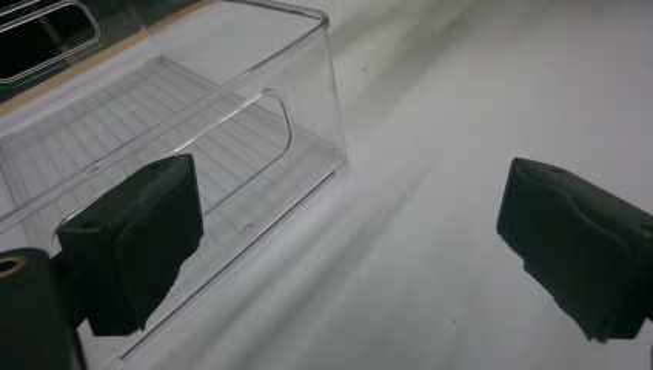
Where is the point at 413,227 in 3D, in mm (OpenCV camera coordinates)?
(40, 19, 153)

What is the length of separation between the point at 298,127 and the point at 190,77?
7.34 inches

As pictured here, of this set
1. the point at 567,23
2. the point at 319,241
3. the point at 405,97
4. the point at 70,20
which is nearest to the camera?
the point at 319,241

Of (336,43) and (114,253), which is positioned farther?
(336,43)

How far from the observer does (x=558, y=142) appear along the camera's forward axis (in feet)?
0.561

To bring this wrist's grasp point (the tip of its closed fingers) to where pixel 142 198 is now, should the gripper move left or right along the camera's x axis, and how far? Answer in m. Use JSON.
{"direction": "left", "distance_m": 0.044}

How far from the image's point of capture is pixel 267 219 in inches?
6.67

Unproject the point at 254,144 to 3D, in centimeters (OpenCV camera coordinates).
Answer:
(-4.5, -2.6, 21.0)

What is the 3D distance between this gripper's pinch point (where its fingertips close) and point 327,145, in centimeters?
7.0

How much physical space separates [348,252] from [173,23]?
22.2cm

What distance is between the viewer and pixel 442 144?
0.607ft

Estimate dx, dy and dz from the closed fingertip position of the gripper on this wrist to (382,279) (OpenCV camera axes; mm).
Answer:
(19, 44, 32)

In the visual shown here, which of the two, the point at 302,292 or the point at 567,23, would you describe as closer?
the point at 302,292

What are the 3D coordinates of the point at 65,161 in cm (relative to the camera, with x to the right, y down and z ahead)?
(-18.6, -1.7, 23.6)

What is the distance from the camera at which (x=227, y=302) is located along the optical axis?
14.5cm

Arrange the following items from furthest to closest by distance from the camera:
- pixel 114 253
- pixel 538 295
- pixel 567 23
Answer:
pixel 567 23 → pixel 538 295 → pixel 114 253

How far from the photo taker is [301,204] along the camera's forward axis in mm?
174

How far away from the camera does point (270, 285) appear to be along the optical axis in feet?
0.480

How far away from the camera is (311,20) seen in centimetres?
13.4

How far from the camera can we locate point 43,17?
256mm

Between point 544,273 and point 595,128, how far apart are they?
13.9 cm

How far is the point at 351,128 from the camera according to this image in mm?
209

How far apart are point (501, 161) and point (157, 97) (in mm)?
255

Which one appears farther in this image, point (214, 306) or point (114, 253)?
point (214, 306)

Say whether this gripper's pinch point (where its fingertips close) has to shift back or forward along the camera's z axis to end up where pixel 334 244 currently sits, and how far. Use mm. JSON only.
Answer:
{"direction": "forward", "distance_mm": 47}

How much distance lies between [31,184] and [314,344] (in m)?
0.227

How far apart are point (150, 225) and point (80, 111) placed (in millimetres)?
279
